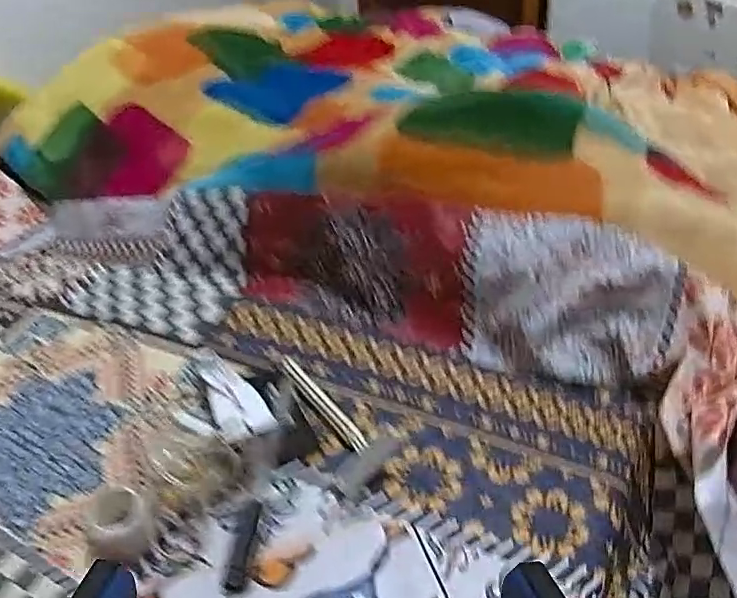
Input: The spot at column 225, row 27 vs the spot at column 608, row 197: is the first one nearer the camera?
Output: No
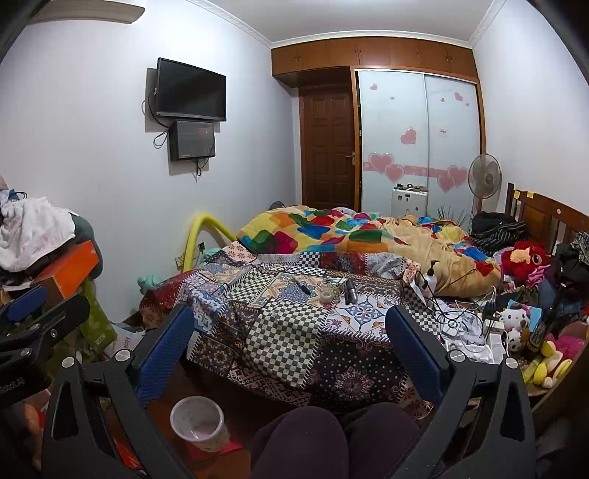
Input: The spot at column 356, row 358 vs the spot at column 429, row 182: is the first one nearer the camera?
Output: Yes
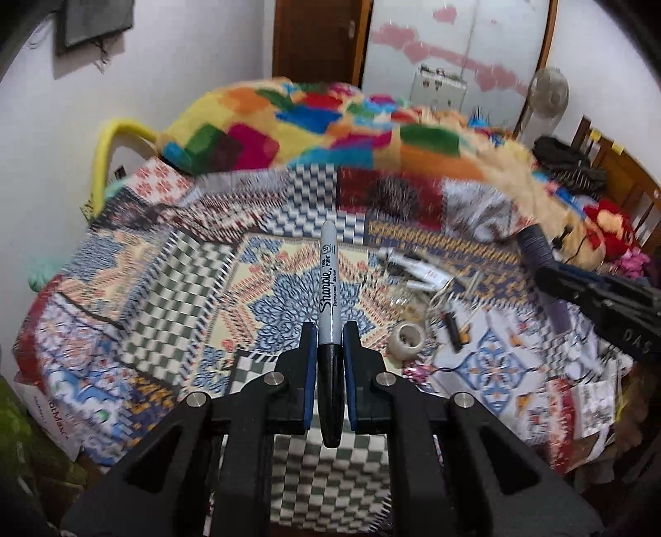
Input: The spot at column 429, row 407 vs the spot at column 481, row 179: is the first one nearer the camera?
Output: Yes
